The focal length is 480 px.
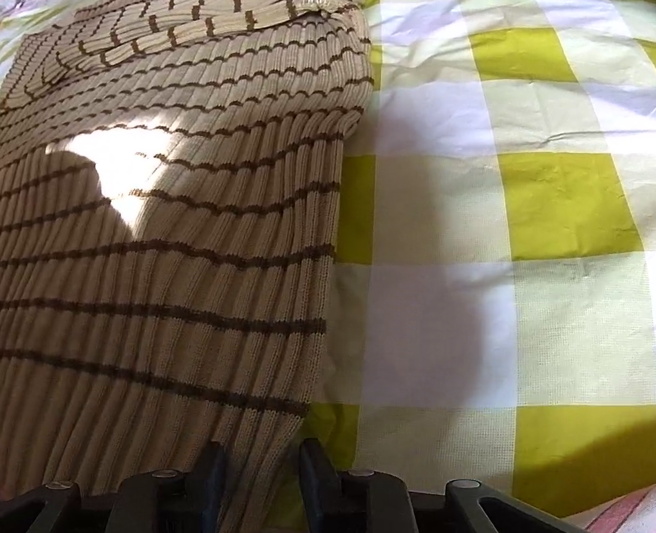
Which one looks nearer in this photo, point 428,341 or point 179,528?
point 179,528

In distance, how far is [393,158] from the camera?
219 millimetres

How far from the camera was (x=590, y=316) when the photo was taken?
6.15 inches

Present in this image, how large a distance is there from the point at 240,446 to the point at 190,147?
0.158m

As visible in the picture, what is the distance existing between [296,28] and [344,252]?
0.597ft

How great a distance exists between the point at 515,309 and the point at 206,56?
0.256 metres

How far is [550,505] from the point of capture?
12.9cm

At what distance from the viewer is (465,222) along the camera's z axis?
0.191 meters

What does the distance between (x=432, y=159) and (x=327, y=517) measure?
0.169 m

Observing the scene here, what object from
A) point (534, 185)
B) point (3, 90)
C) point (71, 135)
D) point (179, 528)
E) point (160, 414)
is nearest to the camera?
point (179, 528)

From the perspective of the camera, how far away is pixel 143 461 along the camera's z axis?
0.514 feet

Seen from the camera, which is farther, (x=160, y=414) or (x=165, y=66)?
(x=165, y=66)

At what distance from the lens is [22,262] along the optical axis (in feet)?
0.766

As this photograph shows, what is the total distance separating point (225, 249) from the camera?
199 millimetres

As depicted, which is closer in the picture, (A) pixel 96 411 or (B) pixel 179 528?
(B) pixel 179 528

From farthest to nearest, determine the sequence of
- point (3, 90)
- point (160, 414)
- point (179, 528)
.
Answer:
1. point (3, 90)
2. point (160, 414)
3. point (179, 528)

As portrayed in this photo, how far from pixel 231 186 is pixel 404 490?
0.172m

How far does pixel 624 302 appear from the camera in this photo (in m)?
0.154

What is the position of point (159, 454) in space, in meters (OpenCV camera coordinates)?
(-0.061, 0.068, 0.158)

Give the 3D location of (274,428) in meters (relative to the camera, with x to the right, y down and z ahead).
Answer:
(-0.017, 0.054, 0.154)

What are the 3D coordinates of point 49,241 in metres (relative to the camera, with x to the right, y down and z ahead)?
(-0.151, -0.018, 0.232)

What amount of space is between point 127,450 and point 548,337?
16.1cm

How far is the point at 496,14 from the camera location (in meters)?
0.273
